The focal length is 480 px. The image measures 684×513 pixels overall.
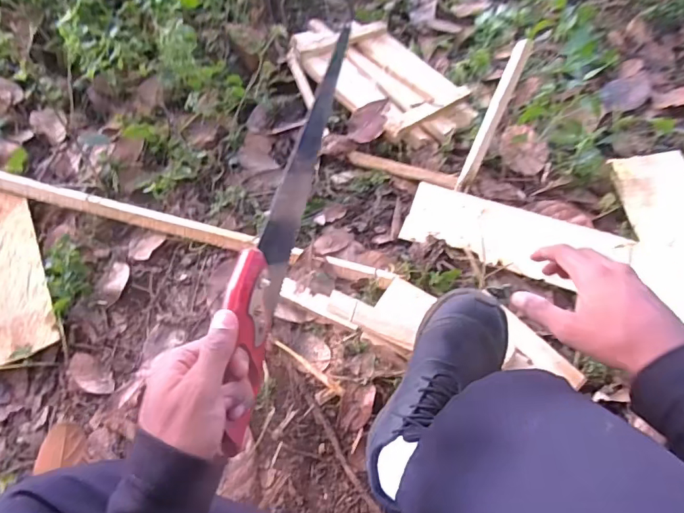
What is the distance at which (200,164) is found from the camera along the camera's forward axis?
812 mm

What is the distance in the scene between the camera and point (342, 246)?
74.9 cm

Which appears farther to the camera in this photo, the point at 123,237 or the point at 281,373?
the point at 123,237

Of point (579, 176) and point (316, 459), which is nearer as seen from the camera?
point (316, 459)

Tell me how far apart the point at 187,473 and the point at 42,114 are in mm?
840

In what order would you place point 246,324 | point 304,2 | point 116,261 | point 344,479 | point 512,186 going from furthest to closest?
1. point 304,2
2. point 512,186
3. point 116,261
4. point 344,479
5. point 246,324

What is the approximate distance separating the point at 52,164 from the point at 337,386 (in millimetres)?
635

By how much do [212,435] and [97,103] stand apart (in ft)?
2.622

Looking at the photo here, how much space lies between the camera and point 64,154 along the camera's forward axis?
843mm

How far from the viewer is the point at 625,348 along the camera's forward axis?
342 mm

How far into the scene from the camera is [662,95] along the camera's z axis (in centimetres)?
91.9

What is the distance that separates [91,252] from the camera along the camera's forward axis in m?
0.739

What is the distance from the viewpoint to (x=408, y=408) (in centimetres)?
51.7

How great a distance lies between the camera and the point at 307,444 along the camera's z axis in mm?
623

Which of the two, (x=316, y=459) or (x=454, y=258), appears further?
(x=454, y=258)

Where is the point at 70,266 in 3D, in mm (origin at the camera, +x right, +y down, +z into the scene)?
(-401, 15, 704)

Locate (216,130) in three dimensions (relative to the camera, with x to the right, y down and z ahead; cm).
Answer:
(-22.6, -22.6, 85.4)

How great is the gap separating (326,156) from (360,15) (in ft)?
1.351

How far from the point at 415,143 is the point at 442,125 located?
0.096m

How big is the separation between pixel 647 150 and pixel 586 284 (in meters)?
0.555

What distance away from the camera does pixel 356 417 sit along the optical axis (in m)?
0.629

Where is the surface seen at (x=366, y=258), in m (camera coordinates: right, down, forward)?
(0.037, 0.003, 0.740)

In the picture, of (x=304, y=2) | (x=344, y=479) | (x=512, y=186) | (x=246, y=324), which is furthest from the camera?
(x=304, y=2)
